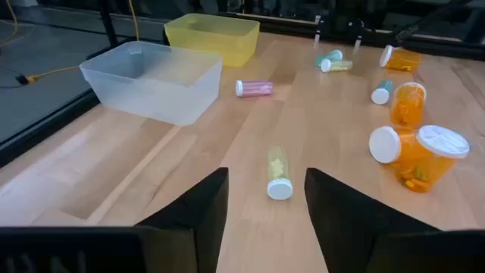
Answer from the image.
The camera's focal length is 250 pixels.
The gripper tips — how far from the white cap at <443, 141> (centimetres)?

About 24 cm

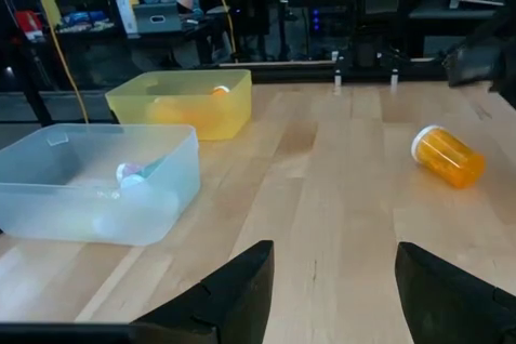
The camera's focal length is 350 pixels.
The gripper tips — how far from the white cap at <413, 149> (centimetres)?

About 31 cm

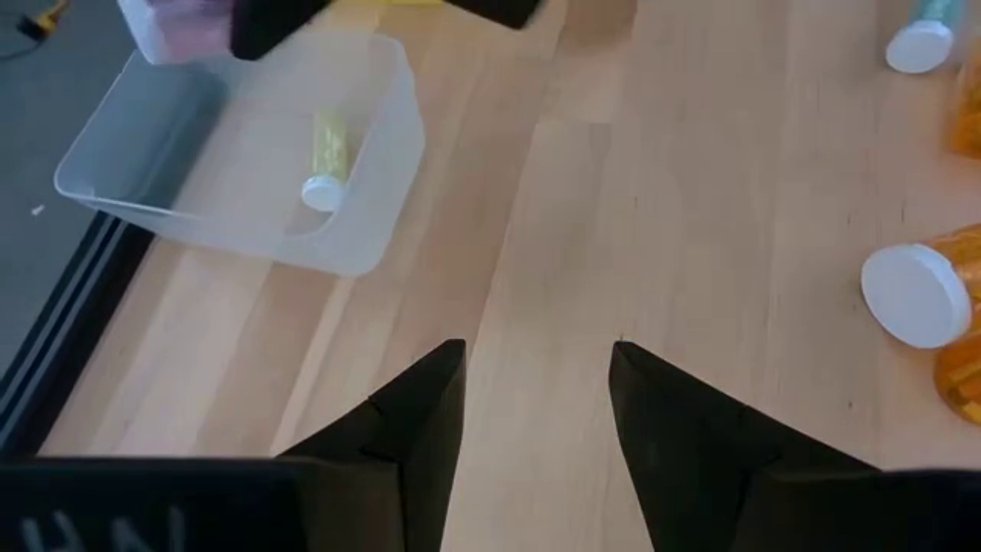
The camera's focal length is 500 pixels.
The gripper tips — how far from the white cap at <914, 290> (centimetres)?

About 19 cm

